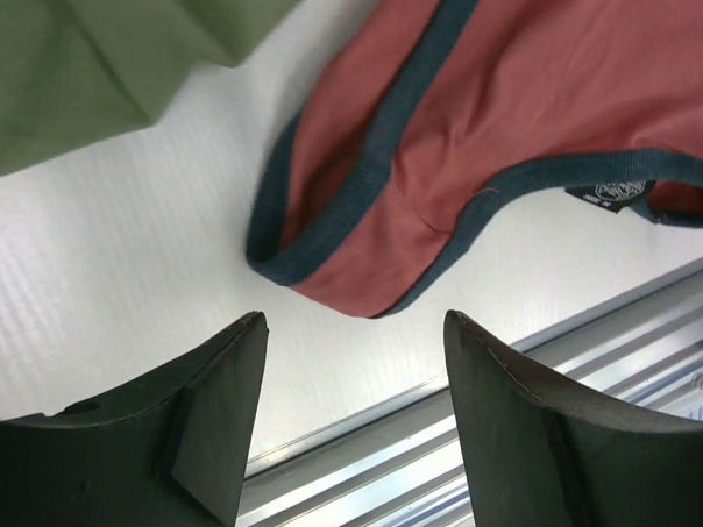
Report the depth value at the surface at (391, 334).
approx. 23.3 cm
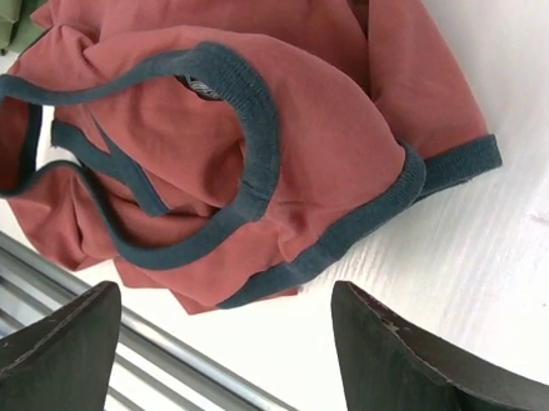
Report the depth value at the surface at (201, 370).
approx. 35.4 cm
